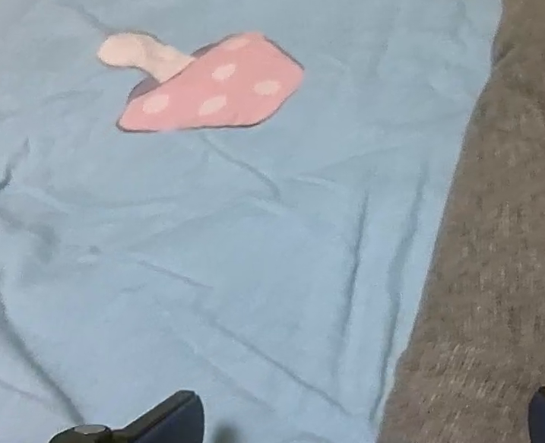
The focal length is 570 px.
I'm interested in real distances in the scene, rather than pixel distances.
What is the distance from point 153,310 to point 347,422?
0.275 feet

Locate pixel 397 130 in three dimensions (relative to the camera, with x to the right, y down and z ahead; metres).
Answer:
(0.060, -0.045, 0.271)

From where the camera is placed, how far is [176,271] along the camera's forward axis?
22.4cm

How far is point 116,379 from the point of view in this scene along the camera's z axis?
190 millimetres

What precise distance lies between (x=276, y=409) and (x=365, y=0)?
294 mm

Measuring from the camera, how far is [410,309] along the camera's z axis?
20.2 centimetres

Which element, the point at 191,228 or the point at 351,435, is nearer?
the point at 351,435

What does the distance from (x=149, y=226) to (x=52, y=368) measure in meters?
0.077

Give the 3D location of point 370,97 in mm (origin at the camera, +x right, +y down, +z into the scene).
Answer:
(50, -65, 291)

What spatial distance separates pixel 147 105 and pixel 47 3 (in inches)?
8.75

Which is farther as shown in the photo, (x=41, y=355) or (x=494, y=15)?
(x=494, y=15)

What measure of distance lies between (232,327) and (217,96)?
15.1 cm

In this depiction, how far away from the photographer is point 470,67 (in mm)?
306

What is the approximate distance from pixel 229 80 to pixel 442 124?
122 mm

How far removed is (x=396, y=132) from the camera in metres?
0.270

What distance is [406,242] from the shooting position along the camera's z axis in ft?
0.736

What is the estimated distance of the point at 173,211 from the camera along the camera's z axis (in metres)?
0.249

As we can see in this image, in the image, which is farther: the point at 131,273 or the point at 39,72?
the point at 39,72

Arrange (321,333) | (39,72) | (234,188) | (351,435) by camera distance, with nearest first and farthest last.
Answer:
(351,435), (321,333), (234,188), (39,72)

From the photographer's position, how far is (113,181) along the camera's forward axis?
0.899 feet

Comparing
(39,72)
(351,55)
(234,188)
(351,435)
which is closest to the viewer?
(351,435)

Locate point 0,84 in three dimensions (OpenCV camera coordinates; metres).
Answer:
(-0.193, -0.096, 0.360)

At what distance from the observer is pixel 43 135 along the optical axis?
31.2cm
